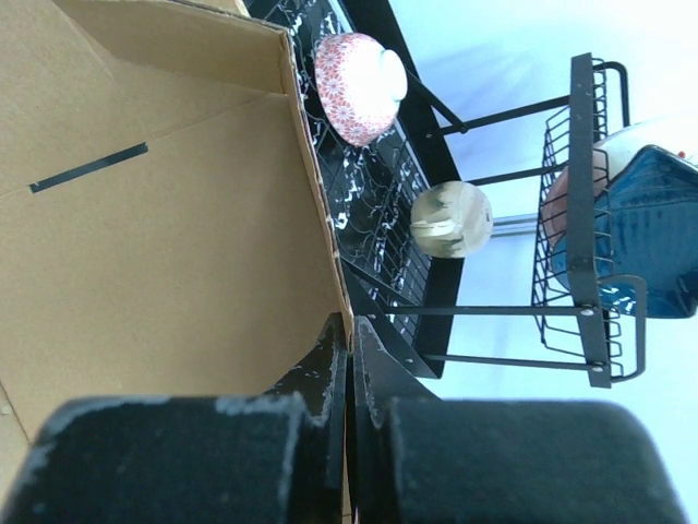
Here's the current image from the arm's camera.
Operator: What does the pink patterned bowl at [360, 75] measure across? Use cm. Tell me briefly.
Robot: 9cm, roughly.
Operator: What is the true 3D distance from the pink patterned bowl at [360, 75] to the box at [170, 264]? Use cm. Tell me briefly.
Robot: Close to 30cm.
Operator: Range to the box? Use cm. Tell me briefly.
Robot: About 18cm from the camera.
